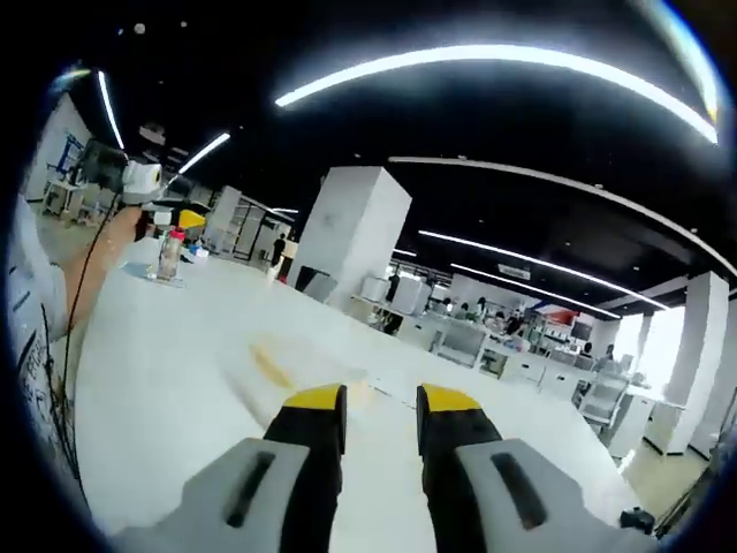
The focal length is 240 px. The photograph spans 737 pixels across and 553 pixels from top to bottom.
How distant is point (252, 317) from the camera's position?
0.678 metres

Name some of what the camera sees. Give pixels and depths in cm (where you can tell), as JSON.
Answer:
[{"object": "white table", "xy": [161, 380]}, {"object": "bottle", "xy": [171, 254]}, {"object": "thin tan strip", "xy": [271, 366], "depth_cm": 42.7}]

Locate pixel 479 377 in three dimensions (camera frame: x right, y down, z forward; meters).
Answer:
(0.397, 0.388, 0.868)

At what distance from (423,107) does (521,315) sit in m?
4.532

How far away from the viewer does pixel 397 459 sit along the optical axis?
274 millimetres

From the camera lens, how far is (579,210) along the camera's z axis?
2.386 m

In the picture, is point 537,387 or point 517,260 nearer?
point 537,387

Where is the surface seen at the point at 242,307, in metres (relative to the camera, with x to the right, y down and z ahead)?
(-0.476, 0.090, 0.737)

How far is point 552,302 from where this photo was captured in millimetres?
4472

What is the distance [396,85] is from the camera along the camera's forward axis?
6.173 feet

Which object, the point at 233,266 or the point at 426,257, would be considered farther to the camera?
the point at 426,257

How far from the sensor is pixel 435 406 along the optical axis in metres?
0.085

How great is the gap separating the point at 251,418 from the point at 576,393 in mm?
2703

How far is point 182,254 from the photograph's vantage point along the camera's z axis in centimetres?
112.3

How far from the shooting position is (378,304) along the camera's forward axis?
112.79 inches

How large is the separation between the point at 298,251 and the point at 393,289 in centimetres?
167.7

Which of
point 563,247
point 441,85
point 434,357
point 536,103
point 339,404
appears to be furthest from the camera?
point 563,247

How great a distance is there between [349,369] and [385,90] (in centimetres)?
263.5
